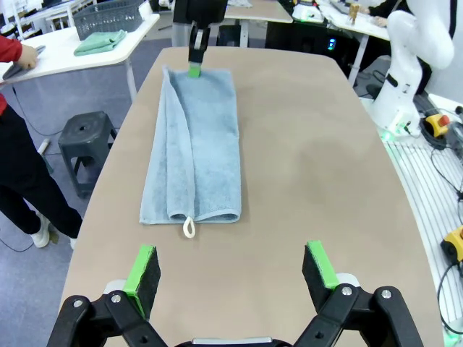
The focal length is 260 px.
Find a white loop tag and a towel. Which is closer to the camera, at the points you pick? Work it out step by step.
White loop tag: pixel (190, 234), depth ≈ 38.5 cm
Towel: pixel (193, 176), depth ≈ 43.7 cm
Compare the depths: 38.5 < 43.7
Answer: white loop tag
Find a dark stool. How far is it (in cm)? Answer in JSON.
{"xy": [87, 131], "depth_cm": 122.7}
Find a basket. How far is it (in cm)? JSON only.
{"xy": [118, 14], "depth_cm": 88.3}
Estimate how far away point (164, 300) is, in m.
0.320
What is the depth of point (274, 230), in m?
0.395
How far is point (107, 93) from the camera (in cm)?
221.6
